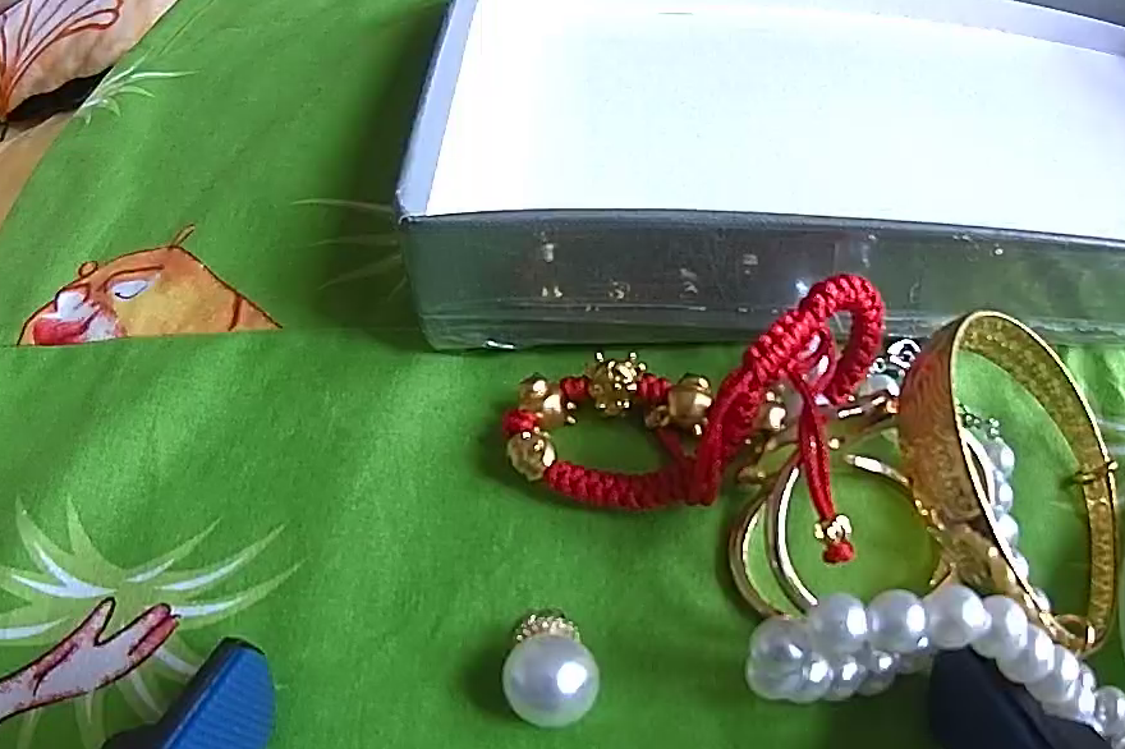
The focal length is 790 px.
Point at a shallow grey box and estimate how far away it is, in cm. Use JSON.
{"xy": [665, 125], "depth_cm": 19.6}
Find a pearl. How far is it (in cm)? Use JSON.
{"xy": [551, 672], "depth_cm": 10.5}
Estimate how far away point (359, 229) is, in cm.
17.4
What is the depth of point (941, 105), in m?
0.209
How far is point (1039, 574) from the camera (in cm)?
12.3
